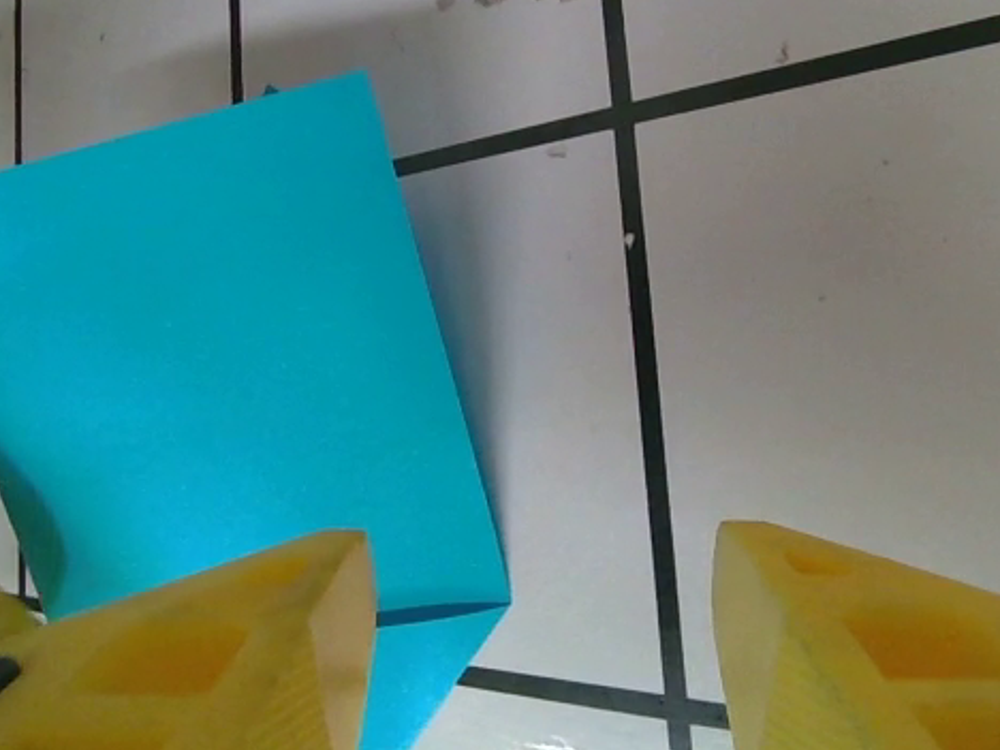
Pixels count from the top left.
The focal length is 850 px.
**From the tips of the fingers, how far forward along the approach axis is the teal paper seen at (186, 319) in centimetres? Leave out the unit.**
6.4

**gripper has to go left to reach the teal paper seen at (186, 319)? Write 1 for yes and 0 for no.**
1

